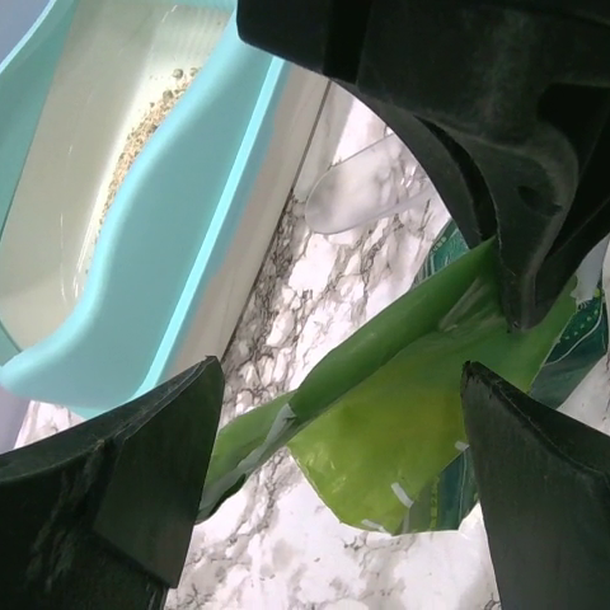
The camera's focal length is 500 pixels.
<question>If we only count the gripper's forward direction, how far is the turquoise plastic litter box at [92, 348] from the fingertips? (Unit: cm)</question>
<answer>13.3 cm.</answer>
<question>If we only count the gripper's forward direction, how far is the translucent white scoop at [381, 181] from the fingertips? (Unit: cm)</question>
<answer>28.5 cm.</answer>
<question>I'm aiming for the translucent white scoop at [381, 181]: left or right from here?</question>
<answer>Right.</answer>
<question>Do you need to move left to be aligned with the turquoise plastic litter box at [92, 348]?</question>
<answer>Yes.</answer>
